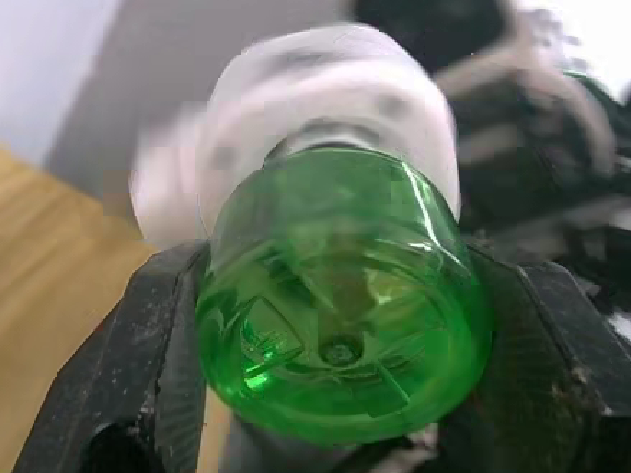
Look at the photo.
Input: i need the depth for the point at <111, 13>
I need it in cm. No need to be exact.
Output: about 63 centimetres
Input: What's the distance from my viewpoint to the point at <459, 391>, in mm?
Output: about 86 millimetres
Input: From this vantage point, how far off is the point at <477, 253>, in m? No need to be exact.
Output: about 0.09 metres
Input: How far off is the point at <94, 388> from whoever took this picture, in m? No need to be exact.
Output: about 0.06 metres
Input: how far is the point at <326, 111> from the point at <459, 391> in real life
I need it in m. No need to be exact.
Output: about 0.06 metres
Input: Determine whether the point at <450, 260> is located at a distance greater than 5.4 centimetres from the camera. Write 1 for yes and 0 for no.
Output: 1
